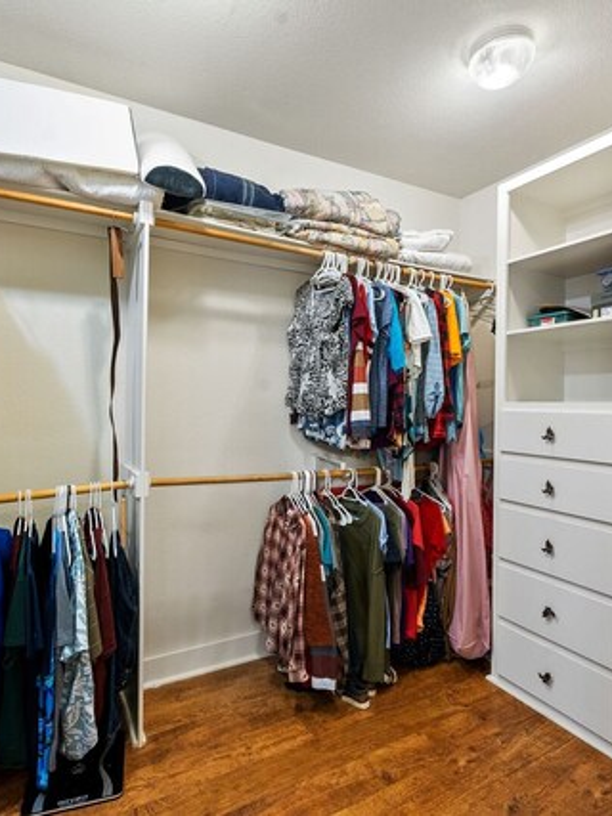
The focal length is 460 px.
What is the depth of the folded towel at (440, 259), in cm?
218.6
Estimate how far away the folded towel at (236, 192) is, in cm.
178.6
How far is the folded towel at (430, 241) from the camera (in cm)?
218.9
